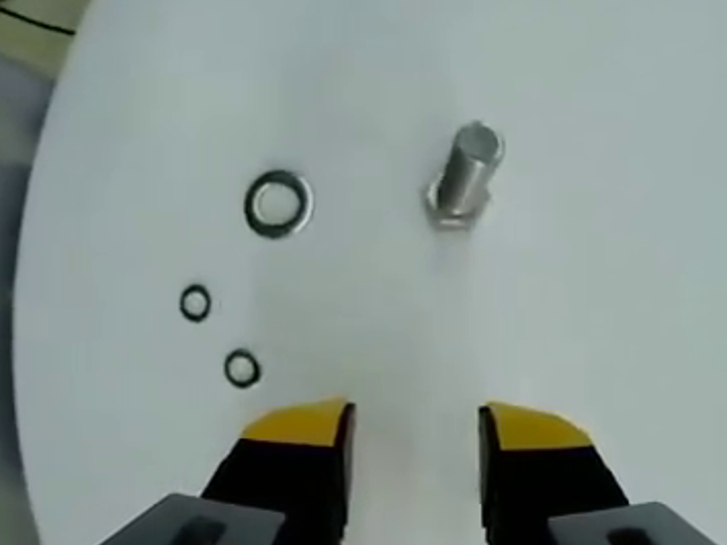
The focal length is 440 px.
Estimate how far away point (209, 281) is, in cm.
19.9
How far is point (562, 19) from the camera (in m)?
0.258
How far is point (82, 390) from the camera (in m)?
0.177
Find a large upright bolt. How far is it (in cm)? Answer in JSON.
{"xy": [459, 173], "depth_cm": 16.6}
